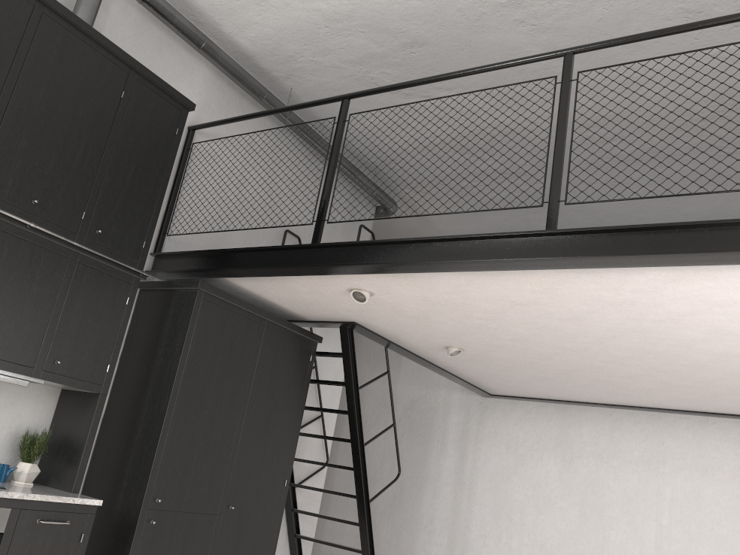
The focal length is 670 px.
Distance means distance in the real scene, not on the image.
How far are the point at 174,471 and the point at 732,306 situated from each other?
337 centimetres

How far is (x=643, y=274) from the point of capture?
3190 mm

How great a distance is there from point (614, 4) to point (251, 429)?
3767 millimetres

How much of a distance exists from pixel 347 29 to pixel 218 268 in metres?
2.05

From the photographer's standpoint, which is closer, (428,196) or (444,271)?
(444,271)

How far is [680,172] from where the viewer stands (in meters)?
6.03

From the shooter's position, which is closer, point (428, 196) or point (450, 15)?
point (450, 15)

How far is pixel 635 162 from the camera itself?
19.7 ft

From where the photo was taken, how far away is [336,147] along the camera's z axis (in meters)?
4.23

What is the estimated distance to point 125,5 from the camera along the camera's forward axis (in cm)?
471

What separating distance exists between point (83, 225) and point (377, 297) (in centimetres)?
185

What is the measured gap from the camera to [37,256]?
12.2ft

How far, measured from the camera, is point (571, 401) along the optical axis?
6866 mm

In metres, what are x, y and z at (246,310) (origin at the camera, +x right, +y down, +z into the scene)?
(-0.89, 0.24, 4.79)

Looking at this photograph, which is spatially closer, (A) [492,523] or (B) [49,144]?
(B) [49,144]

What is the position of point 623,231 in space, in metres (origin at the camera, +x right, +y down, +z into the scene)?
(1.16, -0.21, 3.05)

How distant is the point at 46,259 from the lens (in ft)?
12.3

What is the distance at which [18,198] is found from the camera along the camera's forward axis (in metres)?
3.63

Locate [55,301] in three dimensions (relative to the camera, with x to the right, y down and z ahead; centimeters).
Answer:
(-178, 14, 379)

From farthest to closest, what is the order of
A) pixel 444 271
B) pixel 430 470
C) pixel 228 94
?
pixel 430 470 → pixel 228 94 → pixel 444 271

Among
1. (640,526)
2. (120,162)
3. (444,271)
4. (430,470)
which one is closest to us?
(444,271)

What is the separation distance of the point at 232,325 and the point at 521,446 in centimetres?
387

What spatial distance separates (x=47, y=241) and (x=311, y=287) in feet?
5.25
